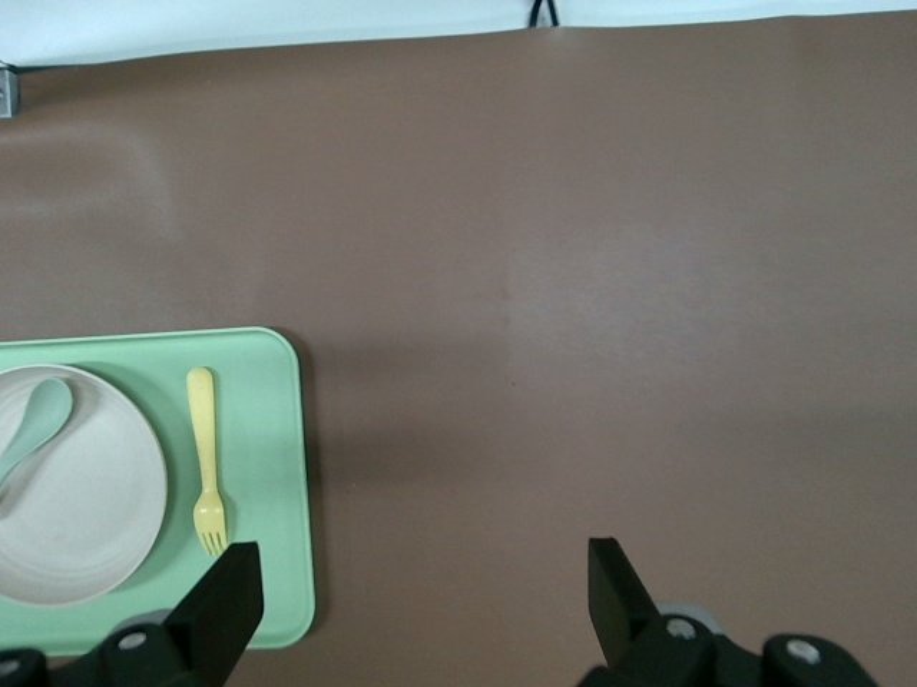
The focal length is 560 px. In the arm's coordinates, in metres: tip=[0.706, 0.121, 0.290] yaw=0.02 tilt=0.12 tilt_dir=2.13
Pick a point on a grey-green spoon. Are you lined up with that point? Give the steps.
Grey-green spoon: pixel (49, 407)
Spot straight below the gripper: (467, 414)
Offset right in the picture ~ -0.340 m
Offset up in the picture ~ 0.010 m
Picture right, in the arm's axes = (cos(yaw), sin(yaw)) = (cos(0.02), sin(0.02)) = (1.000, 0.020)
Picture up, in the arm's axes = (-sin(yaw), cos(yaw)) = (-0.020, 1.000)
Move = offset right * picture right + offset up * picture up = -0.340 * (1.000, 0.020) + 0.010 * (-0.020, 1.000) = (-0.340, 0.003) m
Goal = tip + move = (0.706, 0.121) + (-0.340, 0.003) = (0.366, 0.124) m
Length of the move = sqrt((-0.340)**2 + 0.003**2) = 0.340 m
Lined up (within 0.02 m)? 0.340 >= 0.02, so no
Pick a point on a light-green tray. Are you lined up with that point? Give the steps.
Light-green tray: pixel (252, 361)
Spot straight below the gripper: (467, 414)
Offset right in the picture ~ -0.177 m
Offset up in the picture ~ 0.045 m
Picture right, in the arm's axes = (cos(yaw), sin(yaw)) = (cos(0.02), sin(0.02)) = (1.000, 0.020)
Picture up, in the arm's axes = (-sin(yaw), cos(yaw)) = (-0.020, 1.000)
Move = offset right * picture right + offset up * picture up = -0.177 * (1.000, 0.020) + 0.045 * (-0.020, 1.000) = (-0.178, 0.041) m
Goal = tip + move = (0.706, 0.121) + (-0.178, 0.041) = (0.528, 0.162) m
Length of the move = sqrt((-0.178)**2 + 0.041**2) = 0.183 m
Lined up (within 0.02 m)? 0.183 >= 0.02, so no
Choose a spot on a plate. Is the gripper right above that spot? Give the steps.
Plate: pixel (83, 501)
Spot straight below the gripper: (467, 414)
Offset right in the picture ~ -0.326 m
Offset up in the picture ~ -0.073 m
Picture right, in the arm's axes = (cos(yaw), sin(yaw)) = (cos(0.02), sin(0.02)) = (1.000, 0.020)
Picture up, in the arm's axes = (-sin(yaw), cos(yaw)) = (-0.020, 1.000)
Move = offset right * picture right + offset up * picture up = -0.326 * (1.000, 0.020) + (-0.073) * (-0.020, 1.000) = (-0.325, -0.080) m
Goal = tip + move = (0.706, 0.121) + (-0.325, -0.080) = (0.381, 0.041) m
Length of the move = sqrt((-0.325)**2 + (-0.080)**2) = 0.335 m
Lined up (within 0.02 m)? 0.335 >= 0.02, so no
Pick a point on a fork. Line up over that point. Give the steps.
Fork: pixel (208, 508)
Spot straight below the gripper: (467, 414)
Offset right in the picture ~ -0.216 m
Offset up in the picture ~ -0.077 m
Picture right, in the arm's axes = (cos(yaw), sin(yaw)) = (cos(0.02), sin(0.02)) = (1.000, 0.020)
Picture up, in the arm's axes = (-sin(yaw), cos(yaw)) = (-0.020, 1.000)
Move = offset right * picture right + offset up * picture up = -0.216 * (1.000, 0.020) + (-0.077) * (-0.020, 1.000) = (-0.214, -0.081) m
Goal = tip + move = (0.706, 0.121) + (-0.214, -0.081) = (0.492, 0.040) m
Length of the move = sqrt((-0.214)**2 + (-0.081)**2) = 0.229 m
Lined up already (within 0.02 m)? 0.229 >= 0.02, so no
